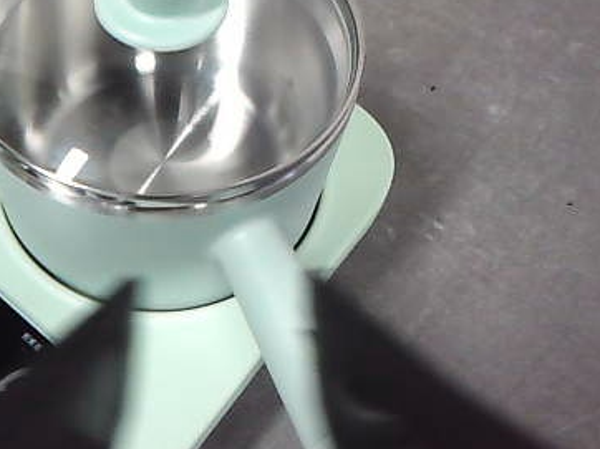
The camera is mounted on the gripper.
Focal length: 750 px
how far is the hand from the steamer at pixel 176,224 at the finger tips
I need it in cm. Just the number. 13.3
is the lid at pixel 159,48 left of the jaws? Yes.
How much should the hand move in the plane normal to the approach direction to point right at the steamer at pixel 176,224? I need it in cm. left by 1.6 and down by 5.3
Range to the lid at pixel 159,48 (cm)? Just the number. 26.4
